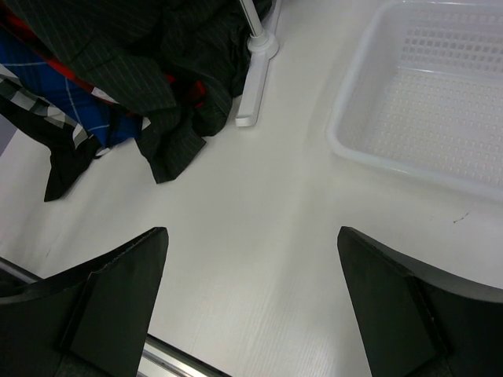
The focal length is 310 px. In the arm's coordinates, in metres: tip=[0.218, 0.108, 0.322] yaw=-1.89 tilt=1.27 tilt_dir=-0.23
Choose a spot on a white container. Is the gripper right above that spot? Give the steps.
White container: at (418, 111)
Spot straight below the gripper: (316, 286)
Offset right in the picture ≈ 0.176 m
Offset up in the picture ≈ 0.253 m
Picture right, in the arm's axes = (cos(yaw), sin(yaw)) = (cos(-1.89), sin(-1.89)) = (-0.314, -0.949)
Picture up, in the arm's axes = (-sin(yaw), cos(yaw)) = (0.949, -0.314)
Move = offset right * picture right + offset up * picture up = 0.176 * (-0.314, -0.949) + 0.253 * (0.949, -0.314) = (0.185, -0.246) m
New position = tip + move = (0.218, 0.108) + (0.185, -0.246) = (0.403, -0.138) m
Distance to move = sqrt(0.185^2 + (-0.246)^2) = 0.308 m
Lined up (within 0.02 m)? 0.308 >= 0.02, so no
